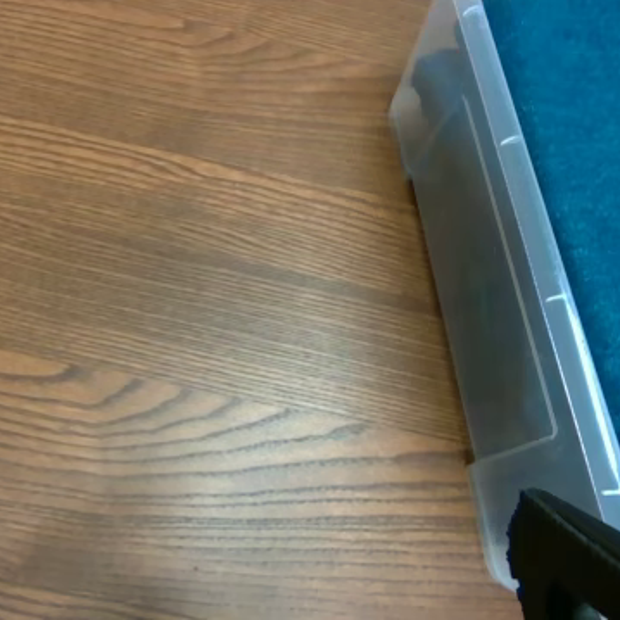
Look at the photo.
Ignoring sideways offset, the container near 532,398 is ahead of the fingertips along the gripper's axis by fifteen centimetres.
The left-right offset of the container near 532,398 with respect to the end effector is fourteen centimetres to the right.
